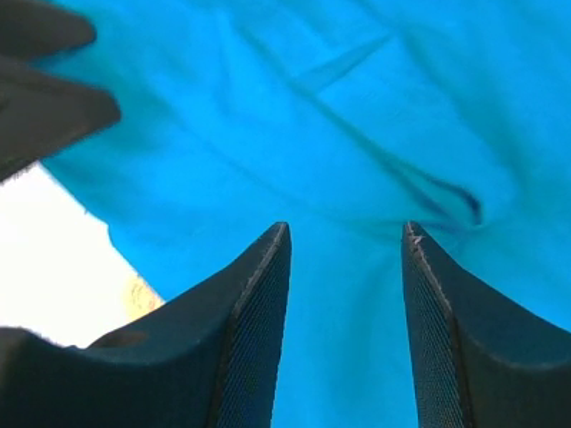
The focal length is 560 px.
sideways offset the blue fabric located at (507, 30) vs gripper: Probably 0.059 m right.
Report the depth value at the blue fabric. Its depth is about 0.206 m.
